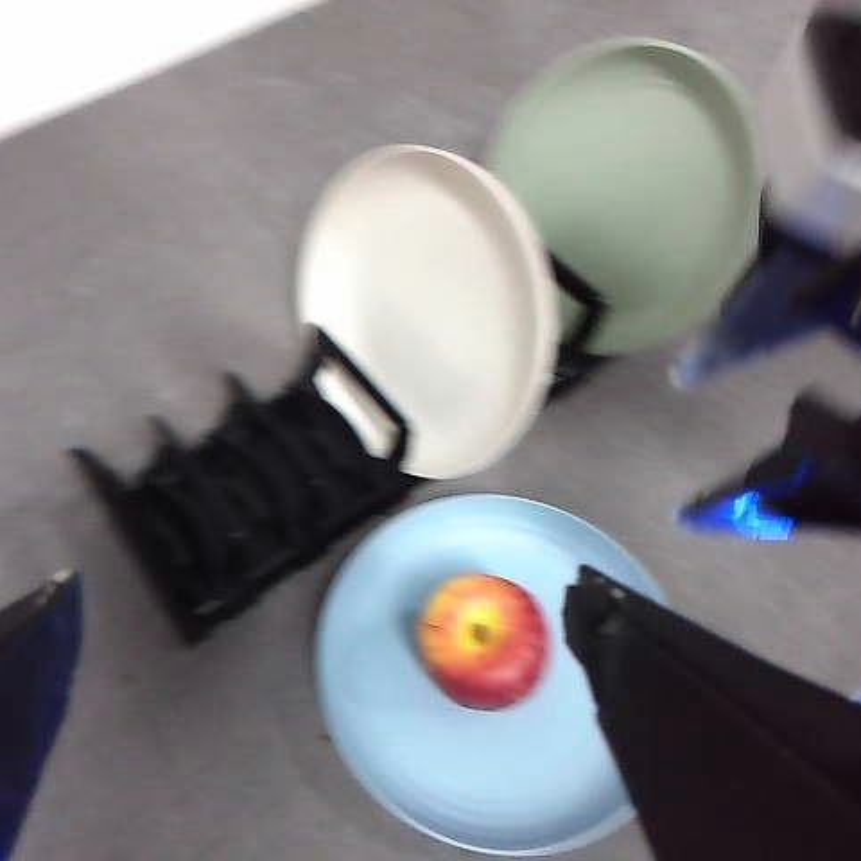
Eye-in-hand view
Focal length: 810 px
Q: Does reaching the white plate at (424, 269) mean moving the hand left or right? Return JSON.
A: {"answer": "right"}
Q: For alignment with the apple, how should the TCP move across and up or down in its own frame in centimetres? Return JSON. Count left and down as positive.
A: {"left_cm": -8.3, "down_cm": 18.4}
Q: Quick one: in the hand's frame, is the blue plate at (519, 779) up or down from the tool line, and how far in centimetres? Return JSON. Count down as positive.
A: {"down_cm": 26.2}
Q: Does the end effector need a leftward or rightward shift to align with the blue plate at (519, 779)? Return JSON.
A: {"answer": "right"}
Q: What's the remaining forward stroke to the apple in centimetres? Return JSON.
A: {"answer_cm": 25.5}
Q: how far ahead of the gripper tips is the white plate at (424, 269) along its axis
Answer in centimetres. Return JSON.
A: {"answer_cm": 39.1}
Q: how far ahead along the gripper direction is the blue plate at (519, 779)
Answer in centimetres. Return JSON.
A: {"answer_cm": 23.7}
